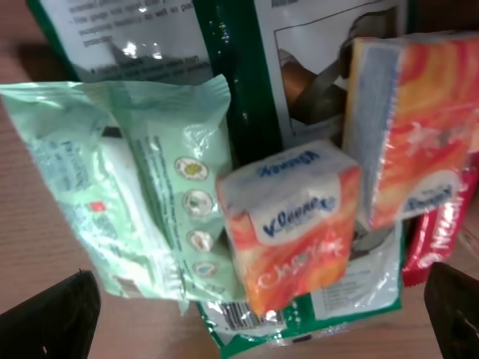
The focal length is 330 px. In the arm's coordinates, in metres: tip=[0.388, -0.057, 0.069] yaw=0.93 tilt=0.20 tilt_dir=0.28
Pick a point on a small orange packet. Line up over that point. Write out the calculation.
Small orange packet: at (288, 195)
Spot straight below the gripper: (244, 240)
Offset right in the picture: about 0.016 m
Offset up in the picture: about 0.015 m
Picture right, in the arm's axes = (cos(yaw), sin(yaw)) = (cos(0.93), sin(0.93)) = (0.598, 0.802)
Picture up, in the arm's axes = (-sin(yaw), cos(yaw)) = (-0.802, 0.598)
Move = offset right * picture right + offset up * picture up = 0.016 * (0.598, 0.802) + 0.015 * (-0.802, 0.598) = (-0.002, 0.022) m
Target = tip + move = (0.388, -0.057) + (-0.002, 0.022) = (0.386, -0.035) m
Distance to move = sqrt((-0.002)^2 + 0.022^2) = 0.022 m
Lined up already (within 0.02 m)? 0.022 >= 0.02, so no
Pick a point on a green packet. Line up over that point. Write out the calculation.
Green packet: at (124, 139)
Spot straight below the gripper: (244, 240)
Offset right in the picture: about -0.039 m
Offset up in the picture: about 0.032 m
Picture right, in the arm's axes = (cos(yaw), sin(yaw)) = (cos(0.93), sin(0.93)) = (0.598, 0.802)
Picture up, in the arm's axes = (-sin(yaw), cos(yaw)) = (-0.802, 0.598)
Move = offset right * picture right + offset up * picture up = -0.039 * (0.598, 0.802) + 0.032 * (-0.802, 0.598) = (-0.049, -0.012) m
Target = tip + move = (0.388, -0.057) + (-0.049, -0.012) = (0.339, -0.069) m
Distance to move = sqrt((-0.049)^2 + (-0.012)^2) = 0.050 m
Lined up already (within 0.02 m)? 0.050 >= 0.02, so no
